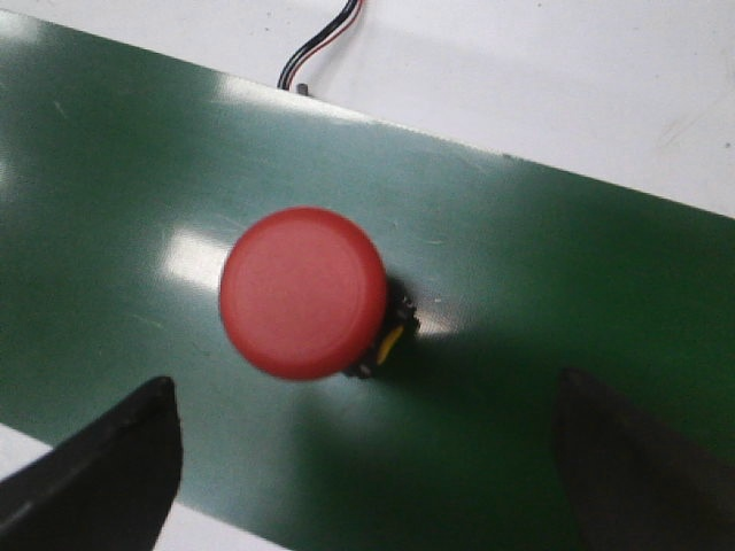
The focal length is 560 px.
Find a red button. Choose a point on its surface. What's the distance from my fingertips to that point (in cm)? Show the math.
Where the fingertips would meet: pixel (378, 417), depth ~ 11.7 cm
Red button: pixel (302, 286), depth ~ 10.8 cm
Forward = object depth - fingertip depth = 10.8 - 11.7 = -0.9 cm
Right of the fingertips ~ -1.5 cm
Down from the fingertips ~ -2.7 cm
Total distance = sqrt(forward**2 + right**2 + down**2) = sqrt((-0.9)**2 + (-1.5)**2 + (-2.7)**2) = 3.2 cm
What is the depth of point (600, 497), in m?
0.10
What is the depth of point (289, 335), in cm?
10.6
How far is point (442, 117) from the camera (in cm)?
27.6
